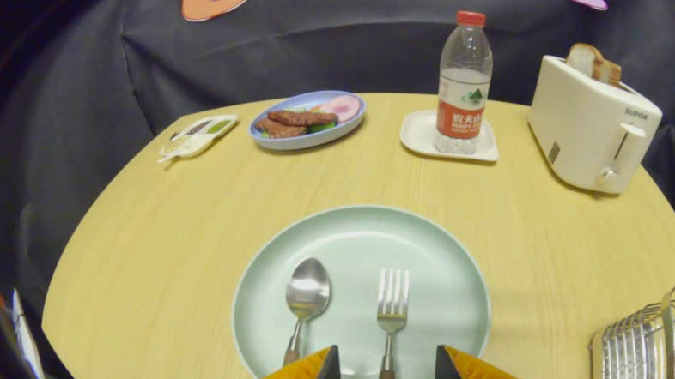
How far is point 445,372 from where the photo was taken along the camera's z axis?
0.326 feet

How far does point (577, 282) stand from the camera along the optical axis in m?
0.174

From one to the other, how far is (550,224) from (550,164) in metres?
0.127

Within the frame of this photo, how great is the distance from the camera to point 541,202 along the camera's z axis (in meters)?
0.267

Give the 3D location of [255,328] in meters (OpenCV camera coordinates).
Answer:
(-0.075, 0.127, 0.196)

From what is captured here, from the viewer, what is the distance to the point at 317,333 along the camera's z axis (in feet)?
0.627

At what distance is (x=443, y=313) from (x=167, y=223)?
0.376 m

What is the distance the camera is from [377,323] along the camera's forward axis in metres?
0.190

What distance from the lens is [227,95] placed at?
0.766 m

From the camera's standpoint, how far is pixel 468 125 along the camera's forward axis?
0.317m

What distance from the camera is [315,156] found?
1.350ft

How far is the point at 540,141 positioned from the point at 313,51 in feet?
1.907

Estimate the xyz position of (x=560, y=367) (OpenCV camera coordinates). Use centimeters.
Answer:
(16.9, 15.6, 11.6)

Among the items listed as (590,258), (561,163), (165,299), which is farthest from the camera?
(561,163)

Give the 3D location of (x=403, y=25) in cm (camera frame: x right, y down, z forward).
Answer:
(12.4, -46.3, 53.5)

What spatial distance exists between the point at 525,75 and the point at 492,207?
1.715 ft

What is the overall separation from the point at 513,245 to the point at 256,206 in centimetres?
29.8

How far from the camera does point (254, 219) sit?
318mm

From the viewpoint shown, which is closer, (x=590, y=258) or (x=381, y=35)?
(x=590, y=258)

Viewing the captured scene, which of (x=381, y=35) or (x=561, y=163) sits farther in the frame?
(x=381, y=35)

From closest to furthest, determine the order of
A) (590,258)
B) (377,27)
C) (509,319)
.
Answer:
(509,319), (590,258), (377,27)

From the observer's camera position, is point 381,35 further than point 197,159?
Yes

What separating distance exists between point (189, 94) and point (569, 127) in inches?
38.90
